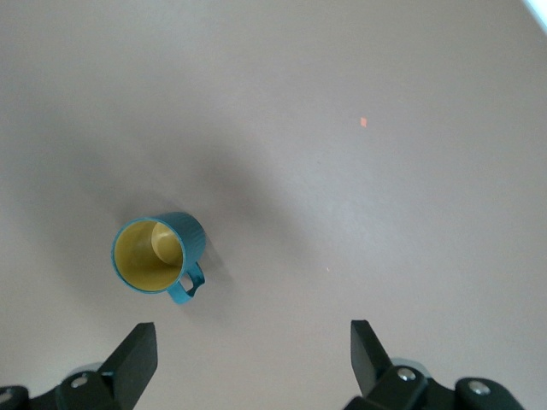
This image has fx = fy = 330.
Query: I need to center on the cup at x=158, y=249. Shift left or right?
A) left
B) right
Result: A
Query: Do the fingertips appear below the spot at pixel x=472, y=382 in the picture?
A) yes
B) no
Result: B
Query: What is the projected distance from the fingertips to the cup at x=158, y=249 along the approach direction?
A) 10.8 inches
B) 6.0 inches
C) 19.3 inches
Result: A
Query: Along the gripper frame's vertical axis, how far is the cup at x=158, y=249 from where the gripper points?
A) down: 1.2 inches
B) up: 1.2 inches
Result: A
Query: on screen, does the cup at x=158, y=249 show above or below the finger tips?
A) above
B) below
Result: A
